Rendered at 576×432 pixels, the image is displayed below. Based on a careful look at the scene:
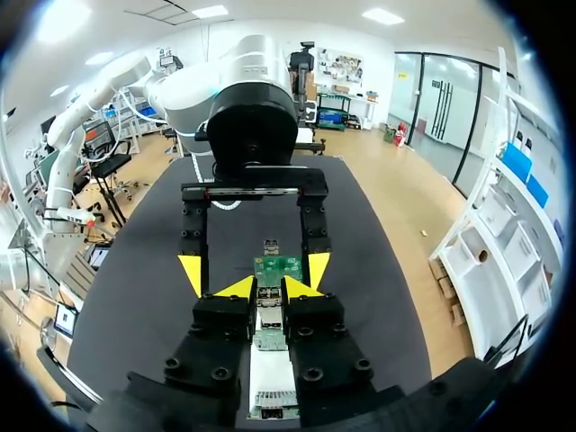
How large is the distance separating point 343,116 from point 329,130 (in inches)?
16.74

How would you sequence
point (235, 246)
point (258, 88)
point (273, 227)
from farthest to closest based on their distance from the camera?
point (273, 227) > point (235, 246) > point (258, 88)

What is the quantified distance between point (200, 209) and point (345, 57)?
13.658ft

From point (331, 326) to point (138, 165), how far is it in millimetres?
3327

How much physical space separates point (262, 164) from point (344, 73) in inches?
160.47

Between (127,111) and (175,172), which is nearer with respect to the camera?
(175,172)

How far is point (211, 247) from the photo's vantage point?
14.60 inches

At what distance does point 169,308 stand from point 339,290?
0.300 m

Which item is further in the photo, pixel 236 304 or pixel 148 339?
pixel 148 339

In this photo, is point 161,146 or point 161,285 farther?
point 161,146

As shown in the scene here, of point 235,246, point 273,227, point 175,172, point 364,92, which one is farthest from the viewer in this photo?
point 364,92

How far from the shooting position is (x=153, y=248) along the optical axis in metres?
0.354

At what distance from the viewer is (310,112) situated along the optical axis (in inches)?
111.06

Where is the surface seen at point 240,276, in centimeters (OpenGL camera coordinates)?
(-6.3, -12.0, -32.2)

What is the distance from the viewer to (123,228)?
393 mm

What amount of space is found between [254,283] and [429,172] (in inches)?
136.14

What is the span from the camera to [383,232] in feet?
1.327

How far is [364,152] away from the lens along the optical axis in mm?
2623

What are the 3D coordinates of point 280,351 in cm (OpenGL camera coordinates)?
(0.6, -20.2, -21.6)

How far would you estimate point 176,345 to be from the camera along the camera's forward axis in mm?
210

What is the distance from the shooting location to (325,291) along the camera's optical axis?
0.986 ft

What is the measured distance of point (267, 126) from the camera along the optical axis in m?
0.119

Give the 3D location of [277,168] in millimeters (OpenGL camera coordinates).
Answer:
(1, 36, -165)
